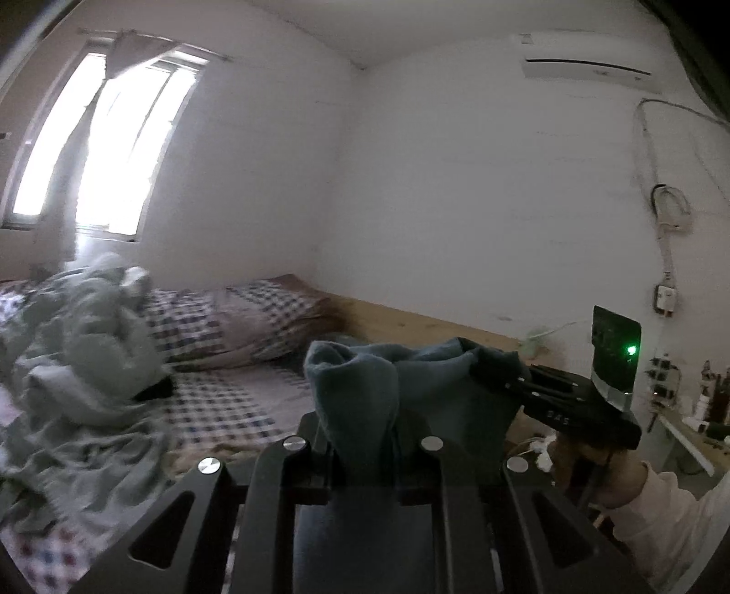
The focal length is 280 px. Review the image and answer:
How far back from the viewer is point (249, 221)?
1.499 meters

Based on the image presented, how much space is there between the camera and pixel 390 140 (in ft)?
4.961

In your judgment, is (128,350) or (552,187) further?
(552,187)

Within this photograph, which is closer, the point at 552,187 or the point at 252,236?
the point at 552,187

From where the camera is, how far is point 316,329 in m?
1.404

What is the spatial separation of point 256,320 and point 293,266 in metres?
0.714

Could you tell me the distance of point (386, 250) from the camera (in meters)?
1.490

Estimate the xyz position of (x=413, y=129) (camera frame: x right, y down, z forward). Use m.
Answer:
(0.324, -1.124, 1.402)

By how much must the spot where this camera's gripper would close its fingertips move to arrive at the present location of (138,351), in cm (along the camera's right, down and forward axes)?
(-60.3, 6.3, 45.6)

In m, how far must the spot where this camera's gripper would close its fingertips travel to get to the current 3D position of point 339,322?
1.405

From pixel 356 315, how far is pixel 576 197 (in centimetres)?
126.1

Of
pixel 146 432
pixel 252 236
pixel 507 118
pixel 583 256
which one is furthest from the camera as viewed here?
pixel 252 236

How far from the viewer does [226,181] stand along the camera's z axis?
1.329m

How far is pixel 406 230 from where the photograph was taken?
140.9 centimetres

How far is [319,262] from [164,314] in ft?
3.741

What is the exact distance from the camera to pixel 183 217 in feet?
3.967

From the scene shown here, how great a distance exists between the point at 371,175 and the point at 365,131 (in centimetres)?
41.6

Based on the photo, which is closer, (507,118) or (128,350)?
(128,350)

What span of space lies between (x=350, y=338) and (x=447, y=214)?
2.593ft

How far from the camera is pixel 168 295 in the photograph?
1018 millimetres

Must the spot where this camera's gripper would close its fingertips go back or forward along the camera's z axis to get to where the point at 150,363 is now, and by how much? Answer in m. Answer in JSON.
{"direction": "forward", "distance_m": 0.488}

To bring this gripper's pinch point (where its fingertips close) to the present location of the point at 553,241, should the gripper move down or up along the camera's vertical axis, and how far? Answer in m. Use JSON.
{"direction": "up", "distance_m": 0.341}

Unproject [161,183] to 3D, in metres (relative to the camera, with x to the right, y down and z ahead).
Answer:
(-1.027, -0.683, 1.068)

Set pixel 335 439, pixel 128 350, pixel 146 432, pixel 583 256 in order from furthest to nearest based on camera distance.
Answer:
pixel 583 256 → pixel 128 350 → pixel 146 432 → pixel 335 439

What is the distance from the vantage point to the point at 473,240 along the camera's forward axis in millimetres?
1169

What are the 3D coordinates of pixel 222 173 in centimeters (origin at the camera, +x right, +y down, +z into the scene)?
(-77.1, -80.3, 130.4)

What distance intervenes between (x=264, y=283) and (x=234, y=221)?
1.372 feet
